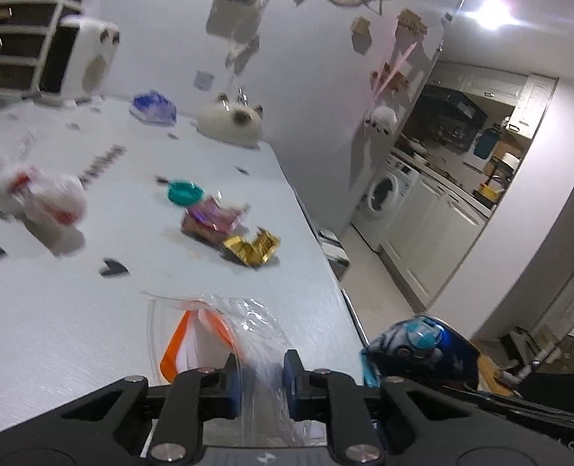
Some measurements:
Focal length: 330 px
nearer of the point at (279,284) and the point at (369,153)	the point at (279,284)
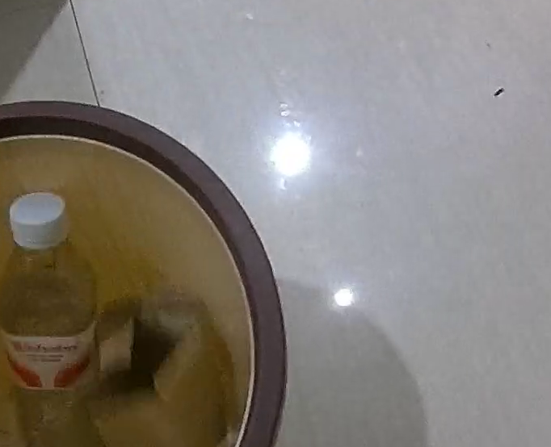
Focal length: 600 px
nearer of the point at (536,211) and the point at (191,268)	the point at (191,268)
